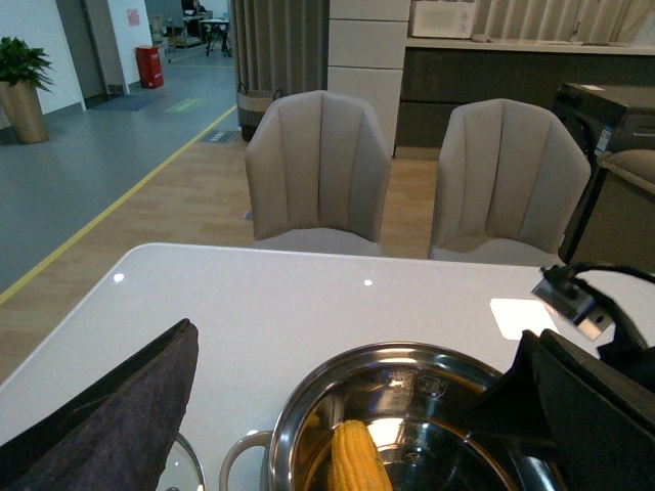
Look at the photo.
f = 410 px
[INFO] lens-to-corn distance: 34.9 centimeters
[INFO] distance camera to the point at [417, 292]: 73.3 centimeters
